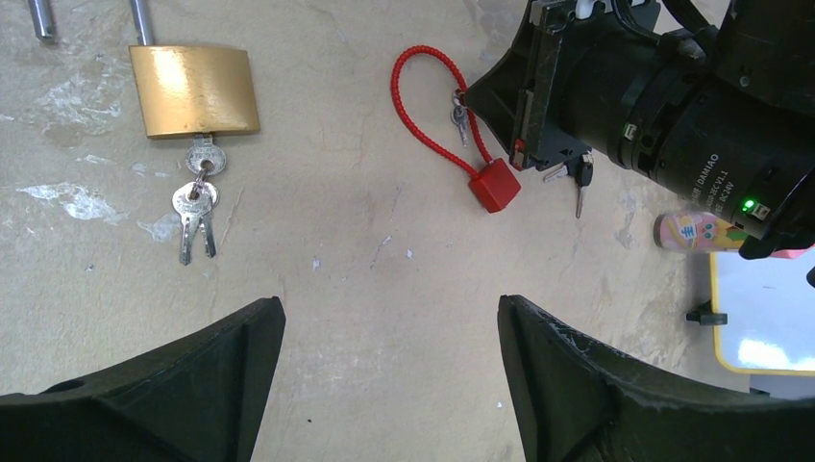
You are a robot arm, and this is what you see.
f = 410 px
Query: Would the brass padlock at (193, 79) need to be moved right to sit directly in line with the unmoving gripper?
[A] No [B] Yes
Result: B
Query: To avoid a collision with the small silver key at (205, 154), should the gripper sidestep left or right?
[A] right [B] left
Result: A
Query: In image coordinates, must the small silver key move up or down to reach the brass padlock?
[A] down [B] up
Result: B
